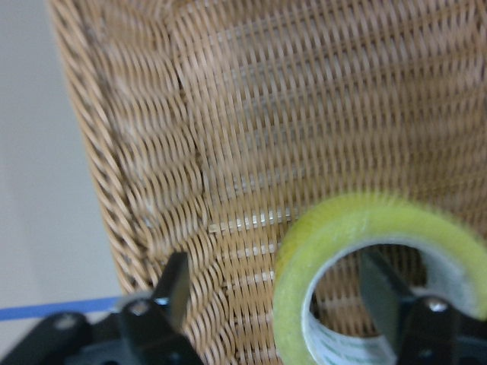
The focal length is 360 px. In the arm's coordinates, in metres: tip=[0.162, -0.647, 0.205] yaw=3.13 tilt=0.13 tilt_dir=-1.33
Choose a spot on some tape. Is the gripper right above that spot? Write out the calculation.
Tape: at (370, 221)
Spot straight below the gripper: (273, 228)
Gap right in the picture ≈ 0.048 m
Gap up in the picture ≈ 0.017 m
Picture right, in the arm's axes = (cos(yaw), sin(yaw)) = (cos(3.13), sin(3.13)) = (-1.000, 0.012)
Picture up, in the arm's axes = (-sin(yaw), cos(yaw)) = (-0.012, -1.000)
Move = gap right × picture right + gap up × picture up = 0.048 × (-1.000, 0.012) + 0.017 × (-0.012, -1.000) = (-0.048, -0.016) m
Target = tip + move = (0.162, -0.647) + (-0.048, -0.016) = (0.114, -0.663) m
Distance to move = √((-0.048)² + (-0.016)²) = 0.051 m
Lined up (within 0.02 m)? 0.051 ≥ 0.02, so no
